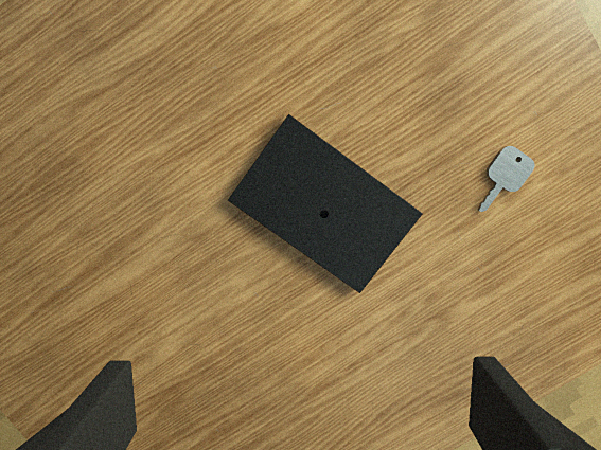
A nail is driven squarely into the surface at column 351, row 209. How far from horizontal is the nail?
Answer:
90°
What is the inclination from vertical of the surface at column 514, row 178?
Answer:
90°
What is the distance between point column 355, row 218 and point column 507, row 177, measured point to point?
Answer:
10.8 cm
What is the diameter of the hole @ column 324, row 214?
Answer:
0.6 cm
